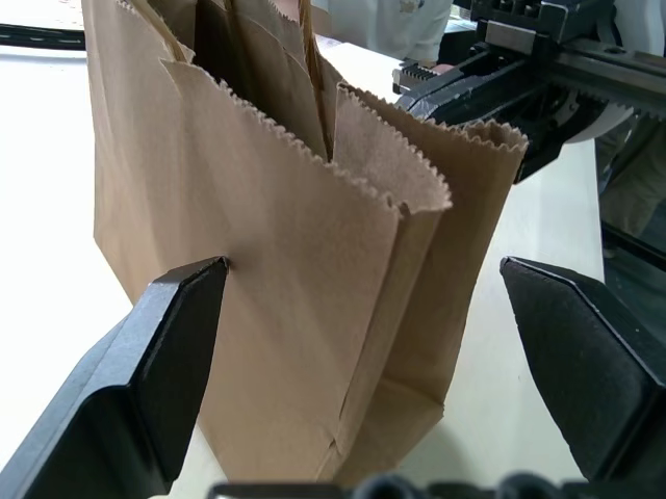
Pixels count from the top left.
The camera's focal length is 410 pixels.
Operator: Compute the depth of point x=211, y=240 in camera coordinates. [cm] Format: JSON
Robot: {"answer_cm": 11.3}
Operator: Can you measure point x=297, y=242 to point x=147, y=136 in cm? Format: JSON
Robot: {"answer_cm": 7.3}
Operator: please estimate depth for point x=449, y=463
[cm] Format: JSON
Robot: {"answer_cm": 16.8}
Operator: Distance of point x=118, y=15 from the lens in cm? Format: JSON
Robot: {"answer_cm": 11.3}
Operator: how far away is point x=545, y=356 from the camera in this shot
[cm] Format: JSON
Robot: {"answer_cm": 8.5}
